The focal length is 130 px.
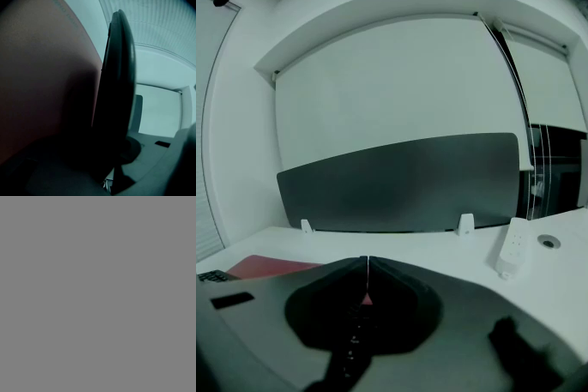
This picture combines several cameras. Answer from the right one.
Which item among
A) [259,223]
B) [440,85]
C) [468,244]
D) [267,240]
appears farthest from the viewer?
[259,223]

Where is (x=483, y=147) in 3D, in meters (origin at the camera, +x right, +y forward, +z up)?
(0.219, 0.273, 0.109)

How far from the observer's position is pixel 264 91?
1.379 ft

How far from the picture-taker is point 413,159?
0.30m

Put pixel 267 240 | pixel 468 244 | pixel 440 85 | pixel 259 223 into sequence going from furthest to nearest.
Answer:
1. pixel 259 223
2. pixel 440 85
3. pixel 267 240
4. pixel 468 244

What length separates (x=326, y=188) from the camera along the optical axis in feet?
1.18

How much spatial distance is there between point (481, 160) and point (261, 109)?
1.04 metres

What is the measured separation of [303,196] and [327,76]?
57.3 cm

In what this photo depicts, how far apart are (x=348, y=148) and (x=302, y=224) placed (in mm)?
357

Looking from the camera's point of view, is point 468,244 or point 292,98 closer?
point 468,244

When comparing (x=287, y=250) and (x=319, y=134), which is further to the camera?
(x=319, y=134)

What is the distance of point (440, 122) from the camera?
17.43 inches

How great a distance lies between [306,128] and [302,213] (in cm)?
42.1

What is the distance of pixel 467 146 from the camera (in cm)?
27.9

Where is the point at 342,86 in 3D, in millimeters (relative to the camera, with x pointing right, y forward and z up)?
(-199, 439, 488)

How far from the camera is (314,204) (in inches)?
15.02

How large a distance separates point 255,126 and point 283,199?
49.9cm

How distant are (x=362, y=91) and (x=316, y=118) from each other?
245 millimetres

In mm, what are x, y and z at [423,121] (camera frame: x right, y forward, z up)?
(126, 449, 276)

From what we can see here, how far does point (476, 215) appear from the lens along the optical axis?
0.32 m

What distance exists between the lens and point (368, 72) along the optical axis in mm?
416

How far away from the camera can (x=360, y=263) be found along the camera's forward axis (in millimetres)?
95
